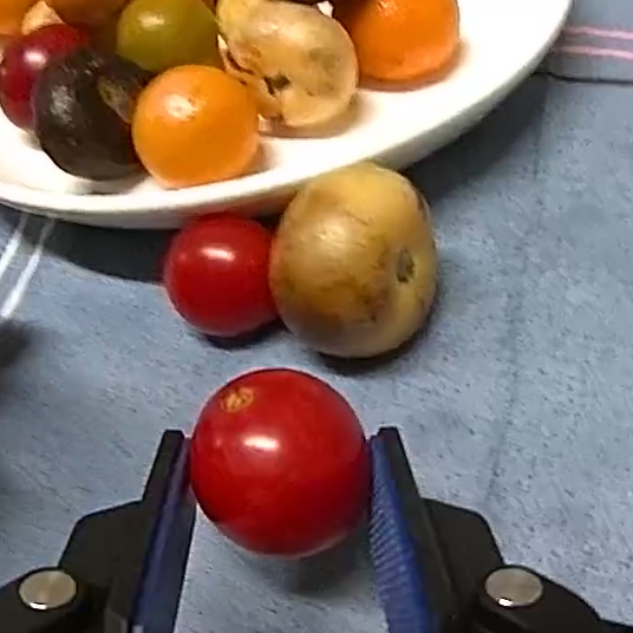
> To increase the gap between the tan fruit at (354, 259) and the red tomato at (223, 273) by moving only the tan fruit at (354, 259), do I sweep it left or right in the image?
right
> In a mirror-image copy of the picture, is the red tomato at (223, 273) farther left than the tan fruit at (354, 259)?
no
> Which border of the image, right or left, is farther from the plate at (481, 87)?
left
